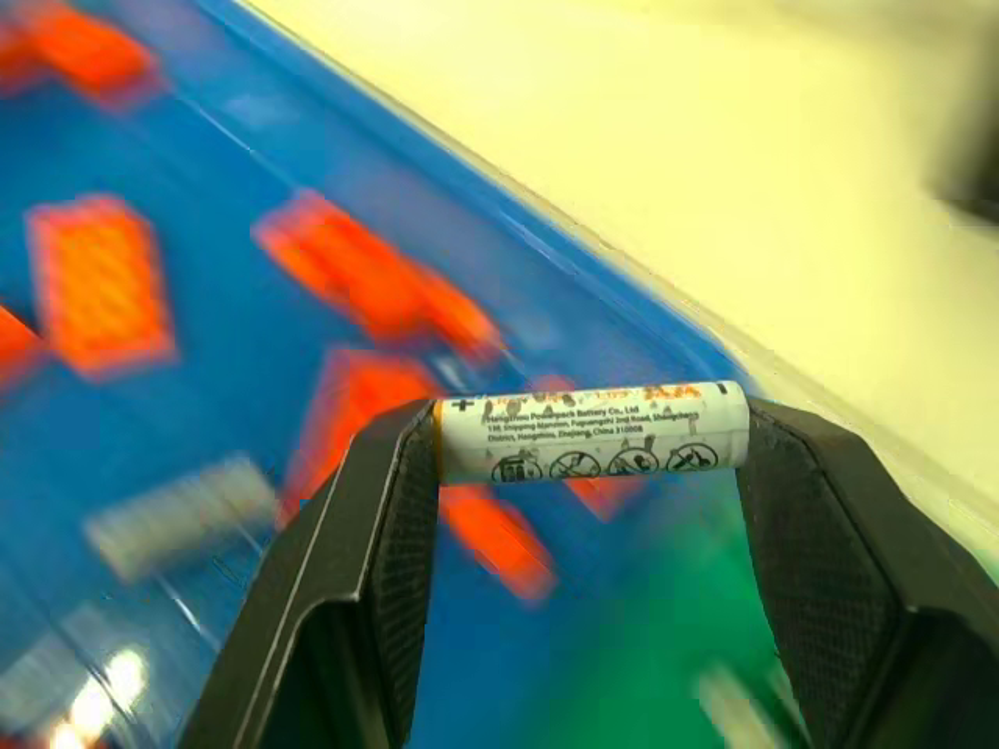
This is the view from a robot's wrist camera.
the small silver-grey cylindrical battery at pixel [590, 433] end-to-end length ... 4.6 cm.
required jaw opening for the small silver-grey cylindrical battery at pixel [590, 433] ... 1.3 cm.
